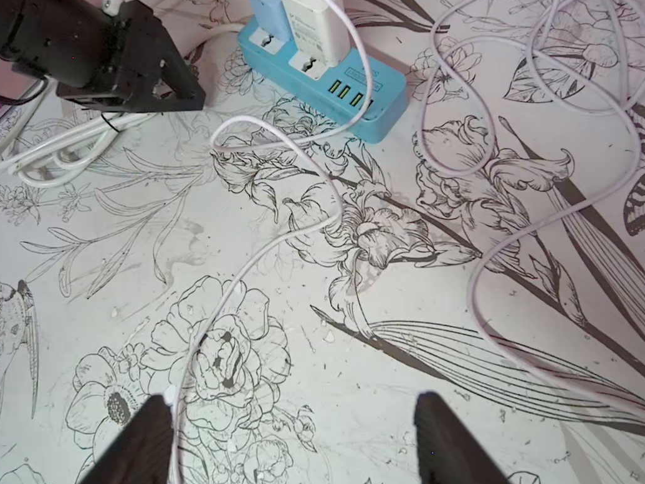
How far is the blue power strip displaced sideways from the gripper fingers in cm? A rough figure will do. Don't use digits. Right three centimetres
How far does the hand have to reach forward to get level with the blue power strip in cm? A rough figure will do. Don't use digits. Twenty-six centimetres
